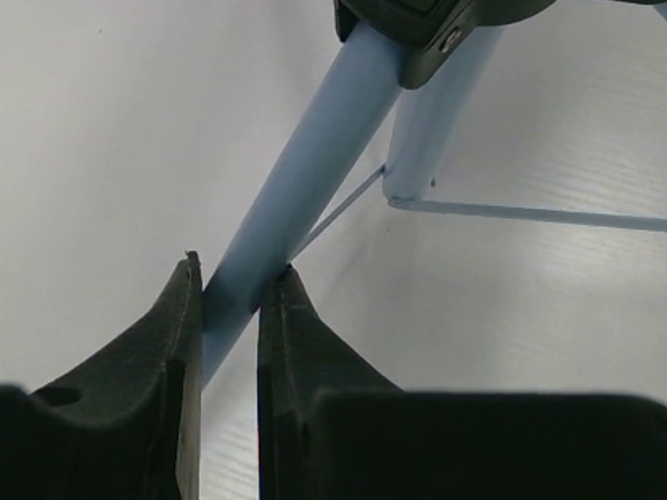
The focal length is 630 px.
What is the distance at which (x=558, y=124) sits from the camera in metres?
0.325

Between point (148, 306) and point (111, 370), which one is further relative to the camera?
point (148, 306)

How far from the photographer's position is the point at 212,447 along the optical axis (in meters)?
0.298

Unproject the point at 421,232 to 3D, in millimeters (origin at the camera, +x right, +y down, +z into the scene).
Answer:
(43, -9, 315)

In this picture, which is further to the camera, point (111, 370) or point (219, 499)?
point (219, 499)

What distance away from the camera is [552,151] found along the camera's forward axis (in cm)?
32.2

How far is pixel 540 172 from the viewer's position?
32.0 centimetres

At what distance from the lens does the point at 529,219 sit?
0.316 m

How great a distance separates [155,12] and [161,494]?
326mm

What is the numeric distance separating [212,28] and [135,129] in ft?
0.234

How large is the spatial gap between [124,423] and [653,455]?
0.044m

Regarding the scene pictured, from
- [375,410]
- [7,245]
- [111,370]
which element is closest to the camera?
[375,410]

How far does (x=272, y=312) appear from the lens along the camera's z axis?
0.364 feet

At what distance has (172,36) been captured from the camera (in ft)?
1.106

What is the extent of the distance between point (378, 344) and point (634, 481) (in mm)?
275

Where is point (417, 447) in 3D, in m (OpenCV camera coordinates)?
(0.004, 0.010, 0.034)

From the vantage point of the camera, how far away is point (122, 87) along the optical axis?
0.332m

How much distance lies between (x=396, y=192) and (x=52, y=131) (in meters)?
0.189

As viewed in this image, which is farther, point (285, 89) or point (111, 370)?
point (285, 89)

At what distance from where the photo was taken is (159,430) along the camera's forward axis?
0.221 ft

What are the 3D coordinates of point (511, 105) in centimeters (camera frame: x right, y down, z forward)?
(9.1, -7.4, 32.7)

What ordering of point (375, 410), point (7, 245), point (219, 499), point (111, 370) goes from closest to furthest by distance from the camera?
point (375, 410)
point (111, 370)
point (219, 499)
point (7, 245)

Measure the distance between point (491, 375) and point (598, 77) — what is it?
0.528ft
